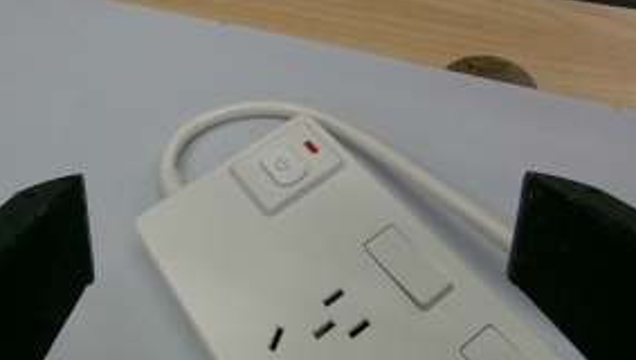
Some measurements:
Operator: Depth difference? pixel (443, 14) vs. the white power strip at (344, 309). Report lengths in cm. Answer in a sentence.
Robot: The front-to-back separation from the white power strip at (344, 309) back to pixel (443, 14) is 14.4 centimeters.
Operator: Checking: how far is the small red light at (313, 147) from my camera right now in cm? Answer in a sentence.
Robot: The camera sees the small red light at (313, 147) at a depth of 19.6 centimeters.
Operator: Give me the range from the camera to pixel (176, 61). Report lengths in cm. Tell me briefly.
Robot: From the lens, pixel (176, 61) is about 26.0 centimeters away.
Operator: Estimate the distance from the camera to pixel (569, 255). Report lengths in cm. Answer in a sentence.
Robot: In this image, the depth of pixel (569, 255) is roughly 9.1 centimeters.
Operator: dist pixel (70, 181) to the small red light at (313, 147) in cm? Answer in a sentence.
Robot: The small red light at (313, 147) lies at a distance from pixel (70, 181) of about 12.1 centimeters.
Operator: From this vantage point, how far off is pixel (446, 37) in cm? Tell me briefly.
Robot: Along the camera's viewing axis, pixel (446, 37) is 29.6 centimeters out.
Operator: Find the depth of pixel (340, 111). Report lengths in cm. Answer in a sentence.
Robot: From the look of it, pixel (340, 111) is 23.9 centimeters from the camera.
